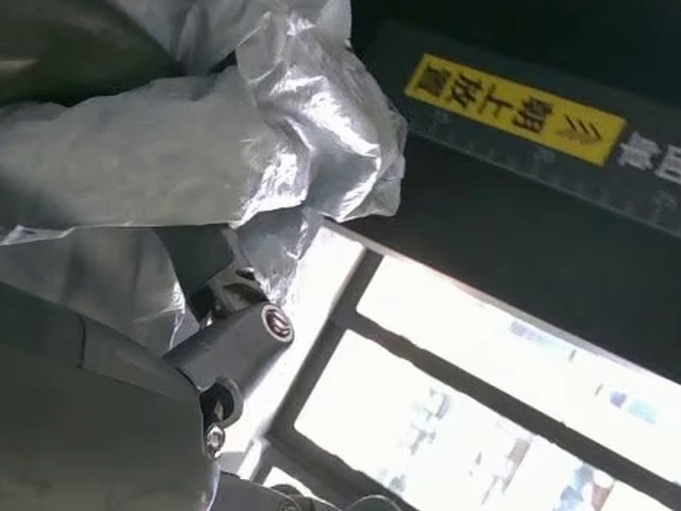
Prompt: How far off is the spot at (433, 392) from whoever took this picture?
Response: About 246cm.

Prompt: Farther one, the spot at (539, 473) or the spot at (353, 280)?
Response: The spot at (353, 280).

Prompt: Estimate the distance between the camera and the spot at (629, 151).
Response: About 27cm.

Prompt: Let me know whether the spot at (588, 452) is farther from the camera than 370cm. Yes or no?
Response: No.

Prompt: Order the spot at (485, 442) and the spot at (500, 122) by distance to the camera: which is closest?
Response: The spot at (500, 122).

